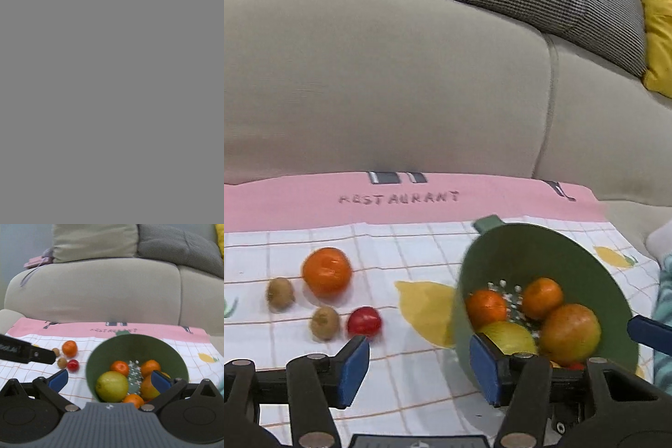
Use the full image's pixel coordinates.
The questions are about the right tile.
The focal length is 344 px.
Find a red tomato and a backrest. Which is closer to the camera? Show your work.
Red tomato: at (364, 322), depth ≈ 29.0 cm
Backrest: at (325, 91), depth ≈ 41.5 cm
Compare the depths: 29.0 < 41.5
Answer: red tomato
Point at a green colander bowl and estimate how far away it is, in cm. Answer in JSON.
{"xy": [537, 256], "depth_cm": 35.9}
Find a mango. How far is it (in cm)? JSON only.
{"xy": [571, 335], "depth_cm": 30.2}
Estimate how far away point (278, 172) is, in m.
0.45
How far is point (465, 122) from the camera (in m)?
0.51
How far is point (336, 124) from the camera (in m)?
0.44
